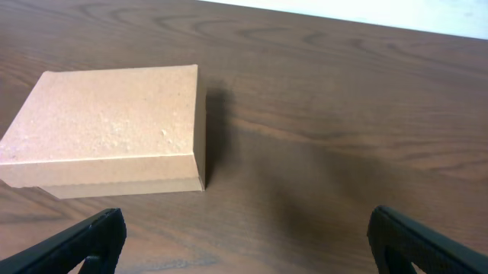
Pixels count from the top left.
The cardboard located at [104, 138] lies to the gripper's left.
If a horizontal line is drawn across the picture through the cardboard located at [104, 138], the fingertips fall below it.
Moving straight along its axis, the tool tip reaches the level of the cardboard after 0.15 metres.
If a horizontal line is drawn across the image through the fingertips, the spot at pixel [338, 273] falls below it.
